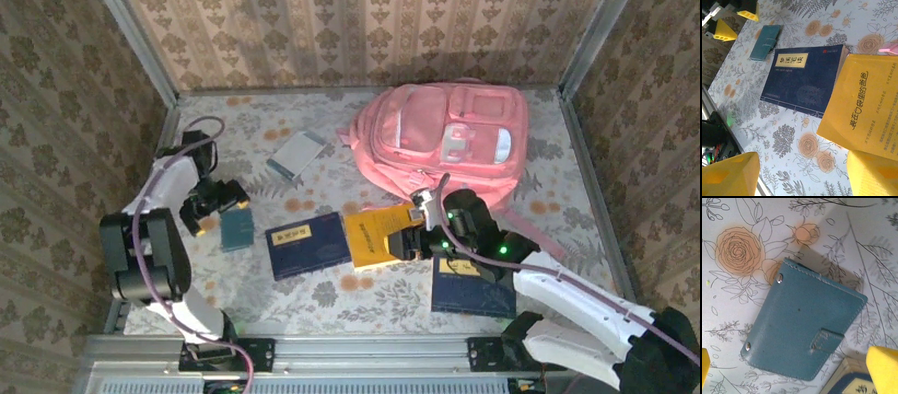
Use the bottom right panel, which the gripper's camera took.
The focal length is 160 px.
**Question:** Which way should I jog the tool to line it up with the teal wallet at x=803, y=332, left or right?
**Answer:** right

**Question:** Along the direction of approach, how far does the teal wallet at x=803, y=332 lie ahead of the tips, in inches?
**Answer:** 1.6 in

